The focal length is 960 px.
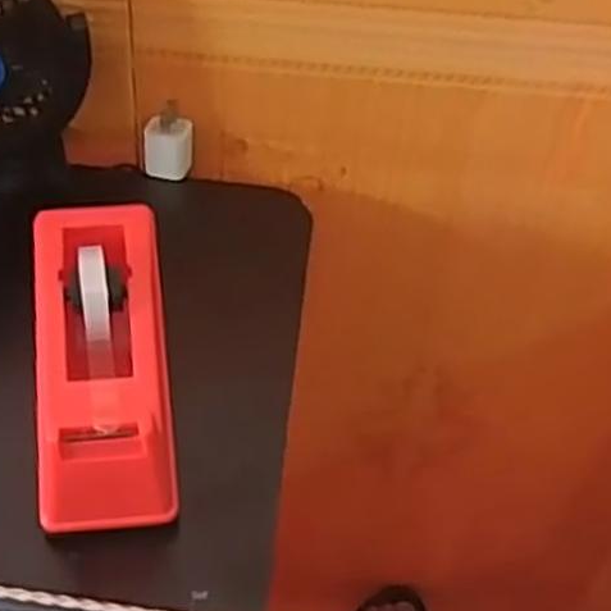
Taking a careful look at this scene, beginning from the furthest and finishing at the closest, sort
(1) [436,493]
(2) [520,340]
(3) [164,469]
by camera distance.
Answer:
1. (1) [436,493]
2. (2) [520,340]
3. (3) [164,469]

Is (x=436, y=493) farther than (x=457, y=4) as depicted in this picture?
Yes

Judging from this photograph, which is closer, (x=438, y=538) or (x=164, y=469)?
(x=164, y=469)

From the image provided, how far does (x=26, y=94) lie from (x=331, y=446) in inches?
17.06

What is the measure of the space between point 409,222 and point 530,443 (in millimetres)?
277

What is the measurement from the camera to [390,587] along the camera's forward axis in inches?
39.46

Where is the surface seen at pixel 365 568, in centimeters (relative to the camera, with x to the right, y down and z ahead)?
(6.3, 27.6, 99.4)

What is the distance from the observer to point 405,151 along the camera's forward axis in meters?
0.621

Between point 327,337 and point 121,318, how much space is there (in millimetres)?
322

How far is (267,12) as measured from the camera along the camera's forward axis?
1.827 ft

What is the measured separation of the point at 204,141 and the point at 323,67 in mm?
89

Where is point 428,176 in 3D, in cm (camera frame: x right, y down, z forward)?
(7.9, -8.3, 63.1)

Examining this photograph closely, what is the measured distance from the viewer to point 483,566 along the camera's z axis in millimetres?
970

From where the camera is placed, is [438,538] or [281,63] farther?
[438,538]

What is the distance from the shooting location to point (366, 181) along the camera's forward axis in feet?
2.091

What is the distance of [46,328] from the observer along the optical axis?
0.428 meters

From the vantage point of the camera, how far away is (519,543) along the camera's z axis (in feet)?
3.099

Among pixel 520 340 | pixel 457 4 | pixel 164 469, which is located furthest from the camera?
pixel 520 340

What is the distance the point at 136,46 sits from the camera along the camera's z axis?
0.575 metres

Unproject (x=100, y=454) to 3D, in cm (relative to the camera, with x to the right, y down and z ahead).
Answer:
(-8.4, 6.1, 38.2)

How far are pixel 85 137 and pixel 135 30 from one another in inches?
2.98

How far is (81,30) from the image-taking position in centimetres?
53.3

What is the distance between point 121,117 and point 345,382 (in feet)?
0.968
